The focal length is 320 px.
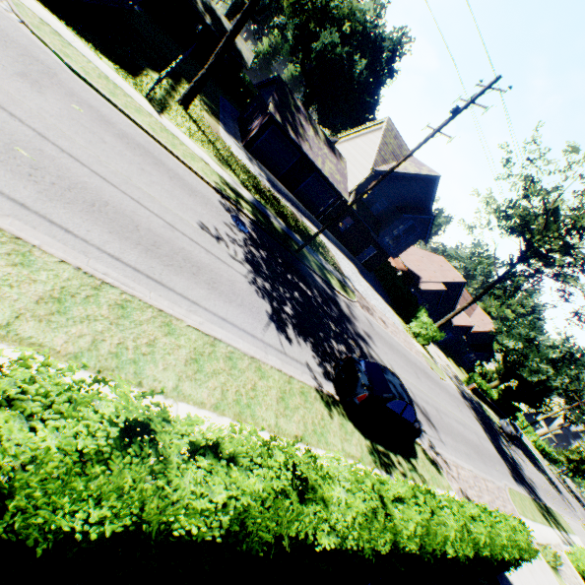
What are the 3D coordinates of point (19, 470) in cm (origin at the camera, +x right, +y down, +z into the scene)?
(-202, 131, 231)

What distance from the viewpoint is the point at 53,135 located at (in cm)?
763

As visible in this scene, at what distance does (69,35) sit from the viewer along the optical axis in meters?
12.0

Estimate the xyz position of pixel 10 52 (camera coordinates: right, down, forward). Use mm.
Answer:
(-7770, -6610, 8363)

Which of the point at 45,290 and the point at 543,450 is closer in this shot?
the point at 45,290

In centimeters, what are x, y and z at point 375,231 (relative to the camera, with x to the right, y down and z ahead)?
(848, -625, 3233)

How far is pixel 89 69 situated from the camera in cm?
1146

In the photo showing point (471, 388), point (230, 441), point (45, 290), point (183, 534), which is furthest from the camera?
point (471, 388)

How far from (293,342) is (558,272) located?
24.1m

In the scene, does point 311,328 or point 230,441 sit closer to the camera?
point 230,441

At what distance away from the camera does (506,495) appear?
67.0 ft

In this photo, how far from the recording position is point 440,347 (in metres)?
45.8

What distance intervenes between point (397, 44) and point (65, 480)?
75.6m

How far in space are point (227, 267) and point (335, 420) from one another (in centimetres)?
585

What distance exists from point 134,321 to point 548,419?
10316cm

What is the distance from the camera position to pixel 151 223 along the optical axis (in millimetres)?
8578

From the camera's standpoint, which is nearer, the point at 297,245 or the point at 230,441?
the point at 230,441

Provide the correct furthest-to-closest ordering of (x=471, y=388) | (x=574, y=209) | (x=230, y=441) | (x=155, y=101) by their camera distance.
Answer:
(x=471, y=388)
(x=574, y=209)
(x=155, y=101)
(x=230, y=441)

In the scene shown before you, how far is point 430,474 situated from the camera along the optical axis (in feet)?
41.6

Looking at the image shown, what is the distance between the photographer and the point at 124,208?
26.4 ft

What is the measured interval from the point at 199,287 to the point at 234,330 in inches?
59.8

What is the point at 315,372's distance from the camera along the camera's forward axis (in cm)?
1069

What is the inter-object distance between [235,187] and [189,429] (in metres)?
15.1
